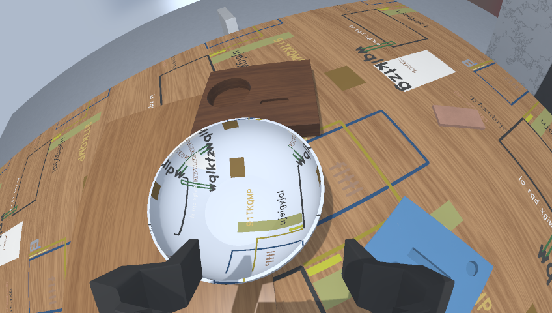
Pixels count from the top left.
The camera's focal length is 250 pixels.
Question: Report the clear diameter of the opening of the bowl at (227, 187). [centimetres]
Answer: 14

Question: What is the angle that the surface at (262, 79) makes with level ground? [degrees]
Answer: 0

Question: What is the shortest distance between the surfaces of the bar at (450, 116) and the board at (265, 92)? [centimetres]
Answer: 14

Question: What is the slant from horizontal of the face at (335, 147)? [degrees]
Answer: 0

